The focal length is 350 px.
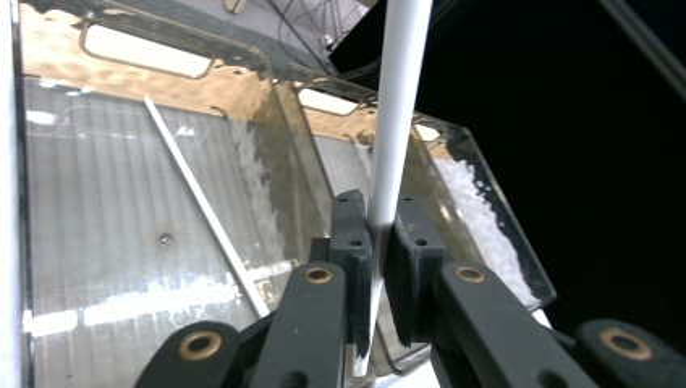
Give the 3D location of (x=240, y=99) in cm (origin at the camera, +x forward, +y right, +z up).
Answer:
(31.8, -9.3, 8.7)

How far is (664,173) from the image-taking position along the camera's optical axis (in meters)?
0.921

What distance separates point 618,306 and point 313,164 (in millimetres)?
1111

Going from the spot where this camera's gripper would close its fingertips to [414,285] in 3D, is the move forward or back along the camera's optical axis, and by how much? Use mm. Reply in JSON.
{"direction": "back", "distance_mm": 35}

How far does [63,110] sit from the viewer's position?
0.781 feet

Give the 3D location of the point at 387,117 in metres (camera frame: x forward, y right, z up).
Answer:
(0.076, 0.010, 0.017)

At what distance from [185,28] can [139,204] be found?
0.128 metres

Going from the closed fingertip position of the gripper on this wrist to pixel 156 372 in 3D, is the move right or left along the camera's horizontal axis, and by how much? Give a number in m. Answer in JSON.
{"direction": "left", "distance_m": 0.036}

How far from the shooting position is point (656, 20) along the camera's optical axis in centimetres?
97.9

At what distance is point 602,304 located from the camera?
3.259 ft

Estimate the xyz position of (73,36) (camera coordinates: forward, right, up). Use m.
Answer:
(0.223, -0.173, 0.102)

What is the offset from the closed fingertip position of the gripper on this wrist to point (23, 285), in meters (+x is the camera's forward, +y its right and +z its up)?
(0.046, -0.156, -0.034)

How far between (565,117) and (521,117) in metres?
0.133

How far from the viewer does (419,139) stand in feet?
1.340

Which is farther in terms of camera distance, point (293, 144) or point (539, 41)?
point (539, 41)

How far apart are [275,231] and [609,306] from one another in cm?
110.8

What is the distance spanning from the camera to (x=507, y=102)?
4.035 feet

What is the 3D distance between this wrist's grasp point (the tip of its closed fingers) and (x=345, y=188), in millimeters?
283

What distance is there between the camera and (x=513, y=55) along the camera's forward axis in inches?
48.27

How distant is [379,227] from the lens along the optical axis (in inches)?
3.63

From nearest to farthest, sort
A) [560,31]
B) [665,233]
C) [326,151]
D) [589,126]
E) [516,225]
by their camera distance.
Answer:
1. [326,151]
2. [516,225]
3. [665,233]
4. [589,126]
5. [560,31]

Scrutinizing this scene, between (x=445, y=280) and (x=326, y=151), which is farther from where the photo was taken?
(x=326, y=151)

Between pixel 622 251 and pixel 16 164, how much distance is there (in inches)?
48.95

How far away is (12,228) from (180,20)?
140.6cm

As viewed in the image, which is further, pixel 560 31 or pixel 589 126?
pixel 560 31

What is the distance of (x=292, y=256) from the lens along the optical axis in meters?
0.266

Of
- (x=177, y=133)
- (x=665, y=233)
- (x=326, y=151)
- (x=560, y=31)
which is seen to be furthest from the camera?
(x=560, y=31)
